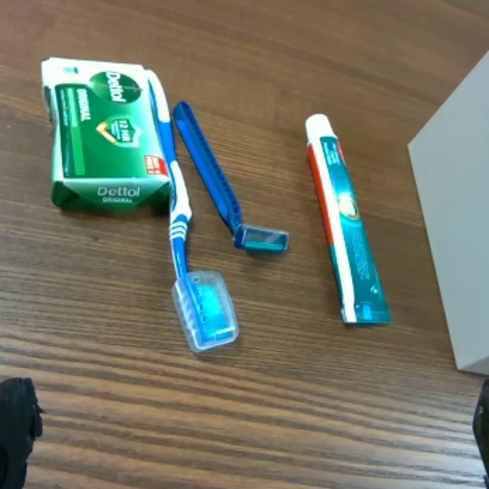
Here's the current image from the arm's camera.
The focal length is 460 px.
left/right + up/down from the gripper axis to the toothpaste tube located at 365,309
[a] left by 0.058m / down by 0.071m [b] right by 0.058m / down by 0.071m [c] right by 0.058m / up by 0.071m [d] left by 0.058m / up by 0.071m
b

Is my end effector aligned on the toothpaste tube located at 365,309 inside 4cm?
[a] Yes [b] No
b

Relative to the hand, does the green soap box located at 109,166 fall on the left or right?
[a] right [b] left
b

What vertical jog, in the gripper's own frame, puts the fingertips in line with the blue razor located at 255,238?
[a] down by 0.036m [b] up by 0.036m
a

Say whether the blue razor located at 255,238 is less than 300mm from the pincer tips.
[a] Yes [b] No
a

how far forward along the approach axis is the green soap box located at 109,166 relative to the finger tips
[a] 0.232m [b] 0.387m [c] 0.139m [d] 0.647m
c

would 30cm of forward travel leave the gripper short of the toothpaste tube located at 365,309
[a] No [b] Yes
a

